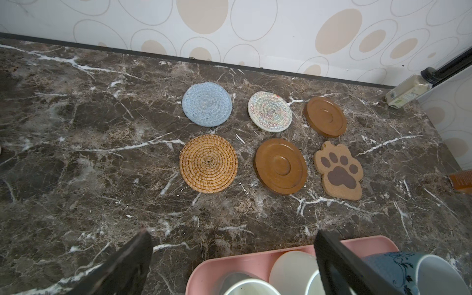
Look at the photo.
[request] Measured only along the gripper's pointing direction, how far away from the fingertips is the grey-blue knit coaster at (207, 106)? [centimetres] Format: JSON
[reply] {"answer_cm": 28.9}
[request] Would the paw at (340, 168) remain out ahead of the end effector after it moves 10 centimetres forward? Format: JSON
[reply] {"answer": true}
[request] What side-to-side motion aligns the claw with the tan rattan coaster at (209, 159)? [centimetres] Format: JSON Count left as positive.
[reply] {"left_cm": 4.3}
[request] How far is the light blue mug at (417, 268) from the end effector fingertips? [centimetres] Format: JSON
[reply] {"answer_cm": 25.7}
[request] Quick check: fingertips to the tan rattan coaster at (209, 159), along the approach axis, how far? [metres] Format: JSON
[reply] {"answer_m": 0.204}
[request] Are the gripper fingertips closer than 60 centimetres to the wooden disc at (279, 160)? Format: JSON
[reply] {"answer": true}
